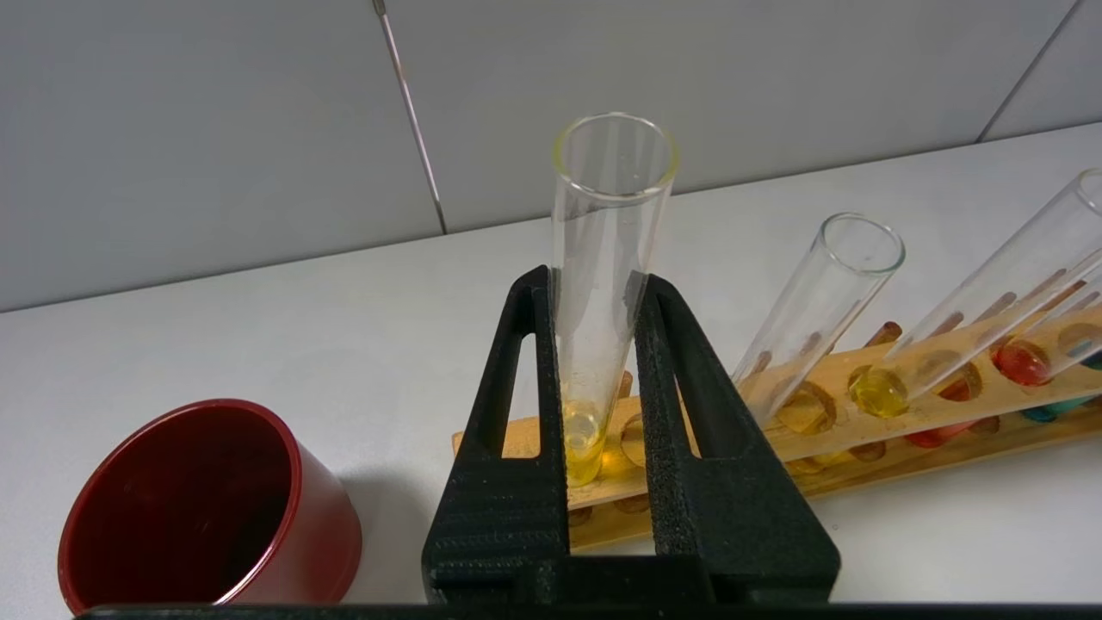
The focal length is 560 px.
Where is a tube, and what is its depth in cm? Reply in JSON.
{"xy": [851, 261], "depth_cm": 12.6}
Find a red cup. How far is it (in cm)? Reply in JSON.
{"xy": [212, 522], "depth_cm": 25.3}
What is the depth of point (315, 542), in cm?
21.6
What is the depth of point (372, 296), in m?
0.362
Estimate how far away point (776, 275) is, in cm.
35.5
